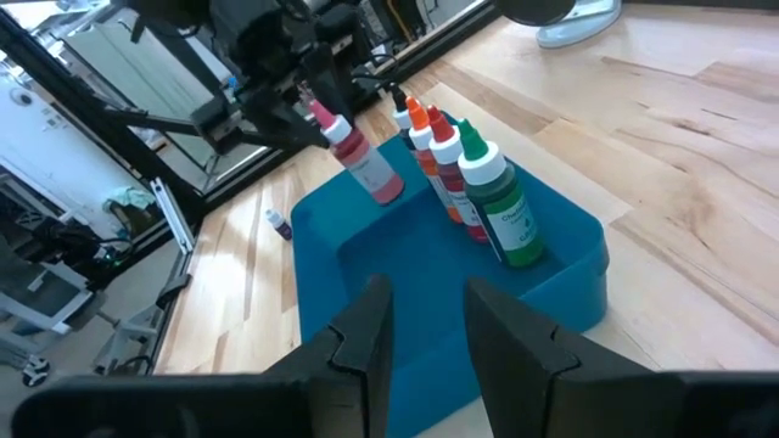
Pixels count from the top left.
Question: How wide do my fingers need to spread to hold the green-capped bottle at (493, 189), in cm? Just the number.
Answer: 3.1

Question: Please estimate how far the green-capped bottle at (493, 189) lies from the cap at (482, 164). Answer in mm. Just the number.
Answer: 18

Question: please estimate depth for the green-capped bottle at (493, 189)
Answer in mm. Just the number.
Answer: 247

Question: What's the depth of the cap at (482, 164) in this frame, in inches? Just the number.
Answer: 9.5

